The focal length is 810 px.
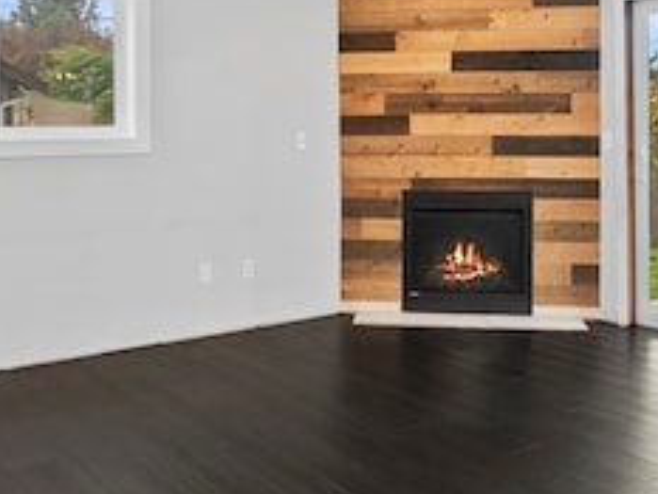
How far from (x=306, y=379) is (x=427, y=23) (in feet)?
8.56

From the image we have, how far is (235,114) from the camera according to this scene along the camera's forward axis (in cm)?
508

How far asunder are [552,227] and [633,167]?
2.12ft

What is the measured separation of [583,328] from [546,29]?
77.1 inches

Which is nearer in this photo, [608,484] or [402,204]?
[608,484]

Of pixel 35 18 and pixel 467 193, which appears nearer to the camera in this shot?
pixel 35 18

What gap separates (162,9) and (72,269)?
1.60m

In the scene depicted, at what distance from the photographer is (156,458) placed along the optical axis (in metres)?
3.28

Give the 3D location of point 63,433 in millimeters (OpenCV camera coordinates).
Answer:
(-1118, 757, 3523)

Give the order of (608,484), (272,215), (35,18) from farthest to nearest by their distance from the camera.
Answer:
(272,215), (35,18), (608,484)

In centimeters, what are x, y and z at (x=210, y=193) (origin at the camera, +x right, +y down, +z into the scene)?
(-74, -36, 503)

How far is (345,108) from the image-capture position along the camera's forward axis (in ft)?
18.4

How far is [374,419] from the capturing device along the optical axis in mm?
3718

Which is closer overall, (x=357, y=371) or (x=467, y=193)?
(x=357, y=371)

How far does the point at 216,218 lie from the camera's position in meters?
5.07

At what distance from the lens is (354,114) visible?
5.60m

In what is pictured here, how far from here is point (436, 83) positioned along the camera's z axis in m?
5.48

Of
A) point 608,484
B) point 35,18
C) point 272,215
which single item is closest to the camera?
point 608,484

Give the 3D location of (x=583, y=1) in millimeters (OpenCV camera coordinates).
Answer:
(1683, -1647, 5262)

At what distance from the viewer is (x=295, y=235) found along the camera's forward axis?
5.45 metres

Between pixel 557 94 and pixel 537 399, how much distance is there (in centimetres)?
229

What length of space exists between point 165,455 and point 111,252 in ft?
5.56

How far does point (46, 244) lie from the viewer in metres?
4.43
